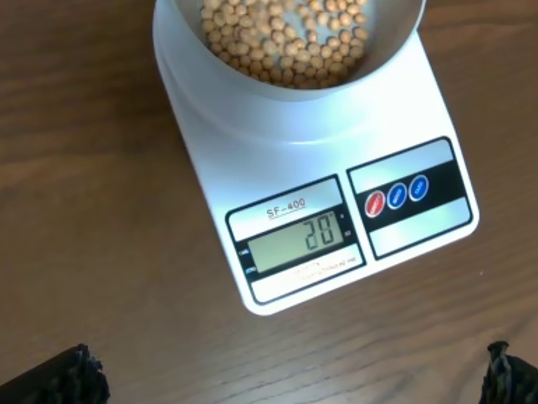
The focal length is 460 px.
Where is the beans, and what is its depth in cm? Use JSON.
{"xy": [264, 31], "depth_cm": 22.6}
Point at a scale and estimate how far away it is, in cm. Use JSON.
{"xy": [433, 227], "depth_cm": 27.1}
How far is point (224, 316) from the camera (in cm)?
26.3
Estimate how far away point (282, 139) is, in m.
0.248
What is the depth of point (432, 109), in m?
0.271
